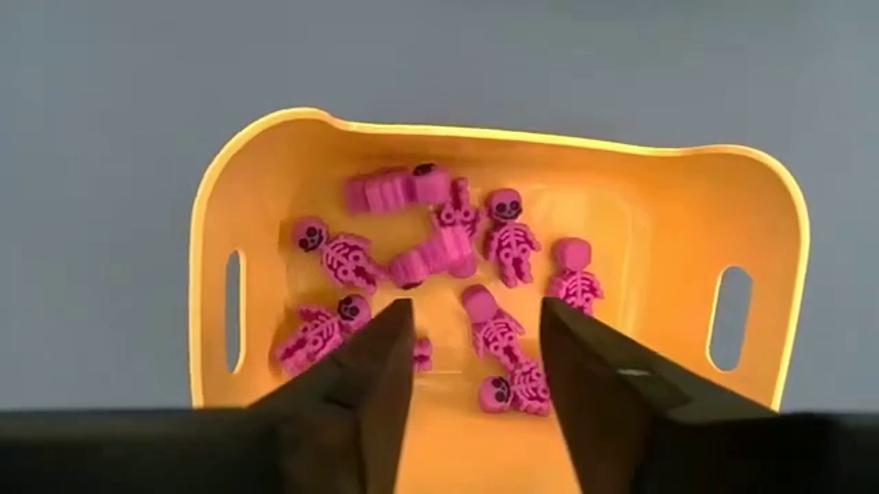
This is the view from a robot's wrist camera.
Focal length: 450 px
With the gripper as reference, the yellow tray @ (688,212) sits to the right.
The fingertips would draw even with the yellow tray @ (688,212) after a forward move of 1.7 in.
